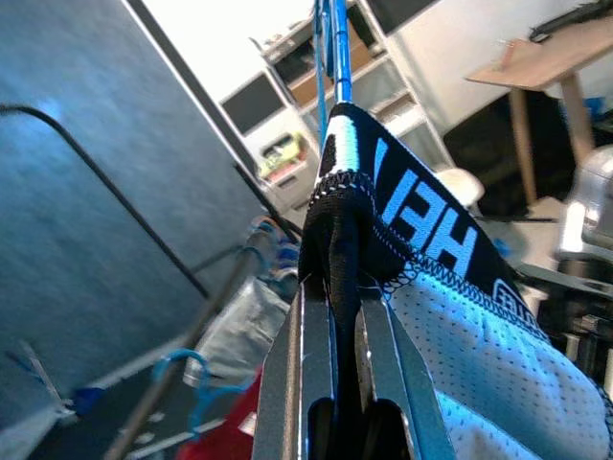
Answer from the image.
(1) How much distance separates the camera from the surface at <479, 415>?
Solution: Roughly 4.6 inches.
(2) camera to the surface at <430, 271> distance pls
Solution: Roughly 5.0 inches.
(3) Between the surface at <409, 217> and the surface at <507, 271>, which is further from where the shot was taken?
Solution: The surface at <507, 271>.
(4) What depth would a depth sensor at the camera report for the surface at <598, 417>?
Solution: Roughly 5.8 inches.
